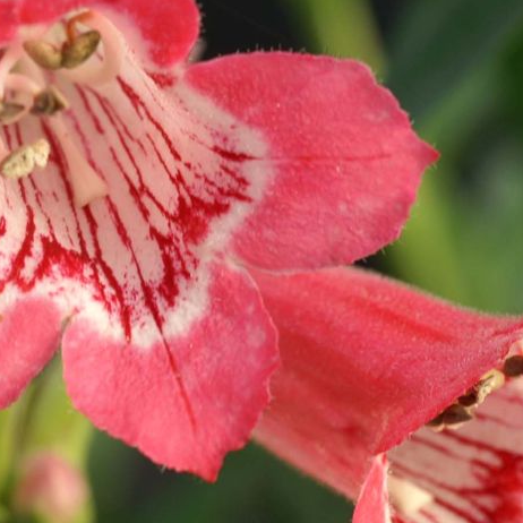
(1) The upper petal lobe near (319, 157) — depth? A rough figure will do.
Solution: roughly 13 centimeters
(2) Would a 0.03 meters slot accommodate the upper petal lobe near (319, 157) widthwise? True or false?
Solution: true
